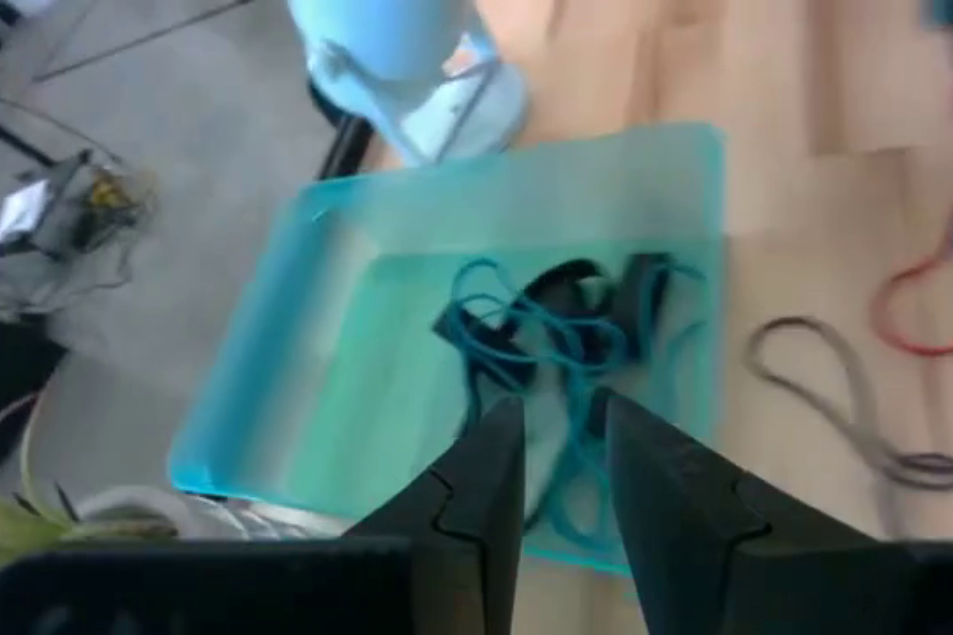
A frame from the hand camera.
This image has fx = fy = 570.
What lateral correction lines the TCP up with the green plant? (in mm) Count right as positive.

-152

left or right of the gripper, the mint-green bin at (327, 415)?

left

what's the forward distance to the green plant from the fingertips along the gripper's pointing direction
(in mm)

35

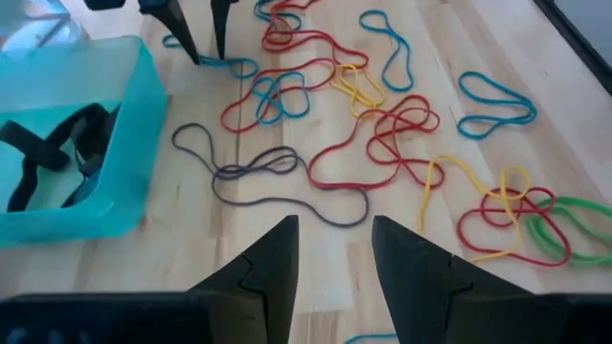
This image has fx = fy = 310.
What lateral correction lines the TCP up with the mint-green bin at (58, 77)? (in mm) Positive means right.

-277

what's the forward distance to the mint-green bin from the fingertips along the gripper's pointing direction
(in mm)

244

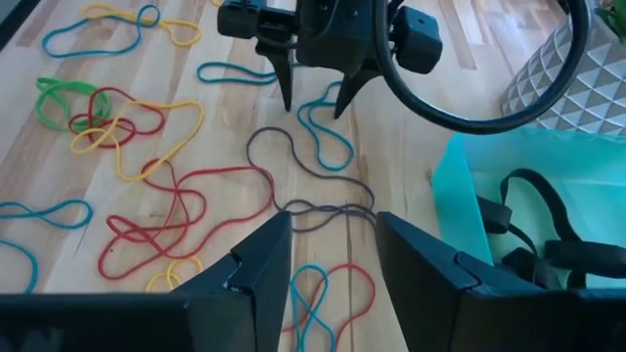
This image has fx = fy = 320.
What lateral correction lines the TCP up with the mint-green bin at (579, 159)? (in mm) Positive means right.

+247

what's the forward distance to the white patterned plant pot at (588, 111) from the fingertips along the gripper's pointing direction
(in mm)

183

